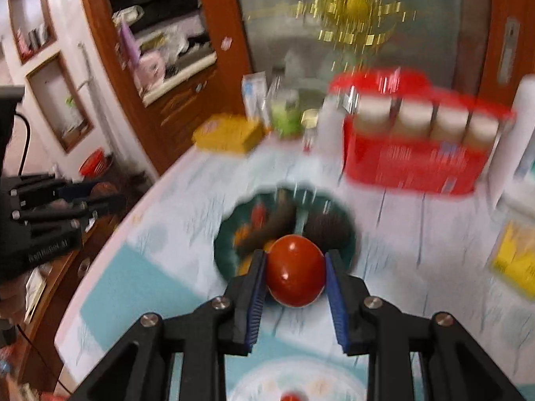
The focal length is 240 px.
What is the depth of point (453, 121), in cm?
30.8
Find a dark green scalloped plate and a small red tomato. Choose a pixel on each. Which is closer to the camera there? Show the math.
Dark green scalloped plate: at (309, 201), depth ≈ 45.1 cm
Small red tomato: at (295, 264), depth ≈ 10.8 cm
Depths: 10.8 < 45.1
Closer: small red tomato
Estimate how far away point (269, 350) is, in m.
0.29
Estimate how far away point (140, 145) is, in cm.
115.1
